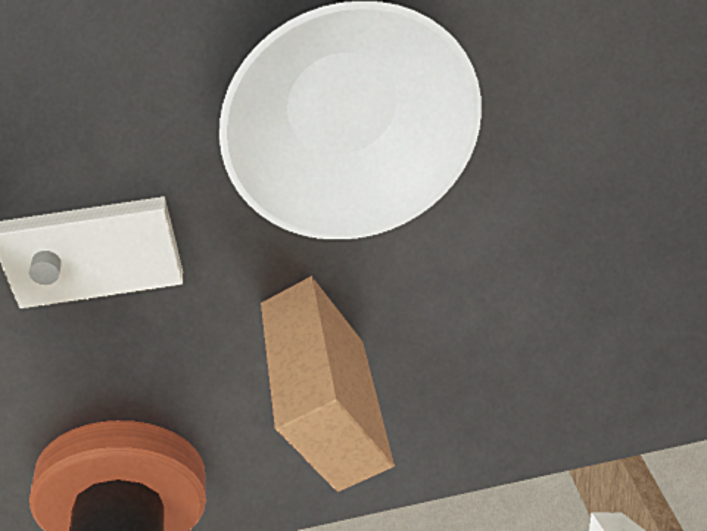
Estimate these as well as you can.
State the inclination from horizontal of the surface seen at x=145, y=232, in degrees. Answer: Around 0°
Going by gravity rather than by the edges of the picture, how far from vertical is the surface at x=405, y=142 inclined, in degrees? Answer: Around 55°
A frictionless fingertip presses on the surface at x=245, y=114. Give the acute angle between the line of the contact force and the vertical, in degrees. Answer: Around 43°
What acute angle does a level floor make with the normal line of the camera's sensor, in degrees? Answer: Around 51°
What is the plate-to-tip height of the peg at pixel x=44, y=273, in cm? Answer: Around 0.8cm
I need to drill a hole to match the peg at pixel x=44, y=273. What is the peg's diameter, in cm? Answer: Around 1.2cm
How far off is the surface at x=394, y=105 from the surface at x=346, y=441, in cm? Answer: Around 13.2cm
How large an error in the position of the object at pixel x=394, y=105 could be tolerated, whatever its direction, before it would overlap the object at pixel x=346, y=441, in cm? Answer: Around 3.7cm
